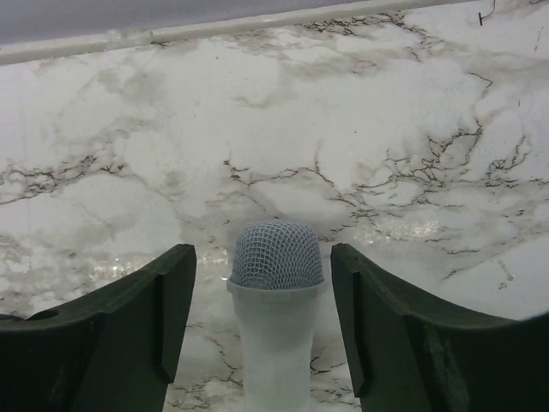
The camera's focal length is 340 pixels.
1. What is the fingertip distance to the microphone at <275, 283>?
15 millimetres
